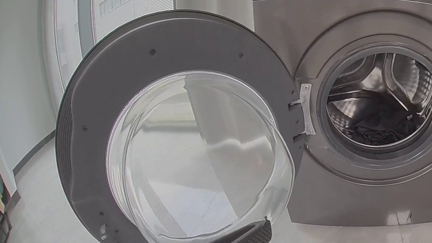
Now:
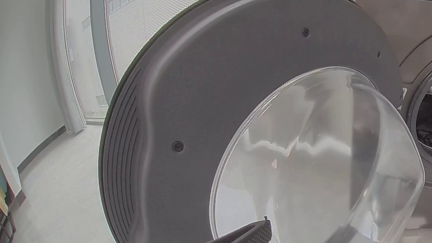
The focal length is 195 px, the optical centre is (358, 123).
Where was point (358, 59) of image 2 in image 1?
[215, 62]
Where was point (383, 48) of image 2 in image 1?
[248, 49]
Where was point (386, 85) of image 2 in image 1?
[264, 82]
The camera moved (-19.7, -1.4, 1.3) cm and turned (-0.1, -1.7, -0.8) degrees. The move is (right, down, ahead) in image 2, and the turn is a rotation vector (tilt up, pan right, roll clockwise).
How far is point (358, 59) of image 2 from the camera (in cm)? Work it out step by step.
Match in image 1: (215, 62)
Lens distortion: too large to triangulate
Depth by eye ~ 22.7 cm
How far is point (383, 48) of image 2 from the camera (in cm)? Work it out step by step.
Match in image 1: (248, 49)
Lens distortion: too large to triangulate
Depth by eye ~ 26.2 cm
